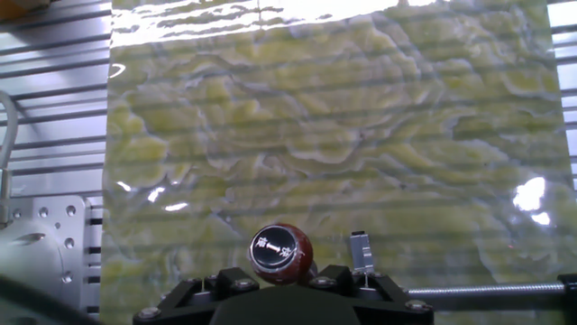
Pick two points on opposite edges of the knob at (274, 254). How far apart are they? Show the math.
Physical size ≈ 4.3 cm
Edges: (250, 254), (312, 254)
Size in the image = 312 - 250 = 62 px
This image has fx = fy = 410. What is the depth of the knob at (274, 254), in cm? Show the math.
Distance = focal length * physical size / size in the image = 410 * 4.3 / 62 = 28.4 cm
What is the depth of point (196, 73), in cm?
58.4
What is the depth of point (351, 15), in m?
0.55
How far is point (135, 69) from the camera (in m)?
0.61
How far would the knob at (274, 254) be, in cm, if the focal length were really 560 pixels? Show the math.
Distance = focal length * physical size / size in the image = 560 * 4.3 / 62 = 38.8 cm
